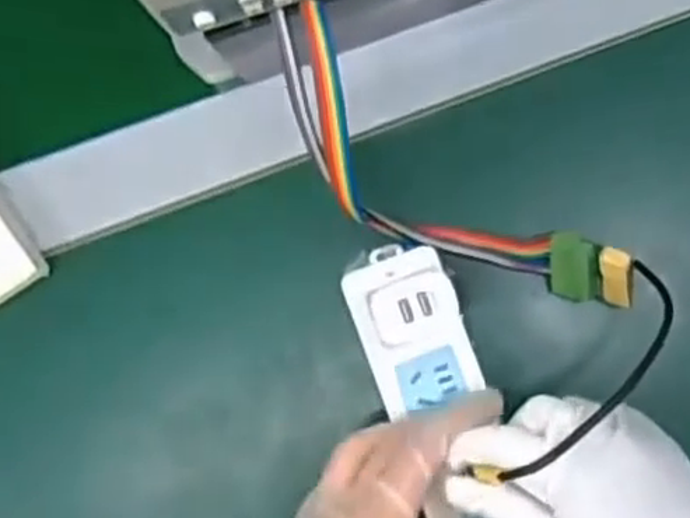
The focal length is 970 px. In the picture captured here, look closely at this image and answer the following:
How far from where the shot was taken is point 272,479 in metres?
0.57

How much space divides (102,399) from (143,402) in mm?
23

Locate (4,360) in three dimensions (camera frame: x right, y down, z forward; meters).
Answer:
(-0.184, 0.055, 0.607)

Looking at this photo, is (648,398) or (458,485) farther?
(648,398)

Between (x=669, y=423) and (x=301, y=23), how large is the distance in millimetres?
299

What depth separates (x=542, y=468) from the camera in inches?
16.42

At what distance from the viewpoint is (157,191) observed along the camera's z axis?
0.58 meters

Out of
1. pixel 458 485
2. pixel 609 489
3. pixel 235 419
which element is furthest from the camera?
pixel 235 419

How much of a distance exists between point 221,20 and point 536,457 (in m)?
0.24

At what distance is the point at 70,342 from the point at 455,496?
10.17 inches

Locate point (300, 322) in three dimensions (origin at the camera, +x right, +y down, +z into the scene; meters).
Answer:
(-0.023, 0.035, 0.570)

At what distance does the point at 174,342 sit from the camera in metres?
0.59

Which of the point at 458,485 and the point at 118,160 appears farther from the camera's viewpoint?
the point at 118,160

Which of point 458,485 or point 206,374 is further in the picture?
point 206,374

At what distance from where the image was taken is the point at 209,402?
0.58m

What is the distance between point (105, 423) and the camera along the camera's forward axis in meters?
0.60

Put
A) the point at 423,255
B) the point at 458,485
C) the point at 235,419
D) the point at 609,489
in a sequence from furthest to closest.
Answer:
the point at 235,419 → the point at 423,255 → the point at 458,485 → the point at 609,489

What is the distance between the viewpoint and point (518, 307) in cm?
54.7

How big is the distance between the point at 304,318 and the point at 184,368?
0.245ft

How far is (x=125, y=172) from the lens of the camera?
1.923 ft

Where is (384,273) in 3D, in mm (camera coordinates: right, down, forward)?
(22, 8, 531)

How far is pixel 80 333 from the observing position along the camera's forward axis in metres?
0.60

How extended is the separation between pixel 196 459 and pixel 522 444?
225 millimetres
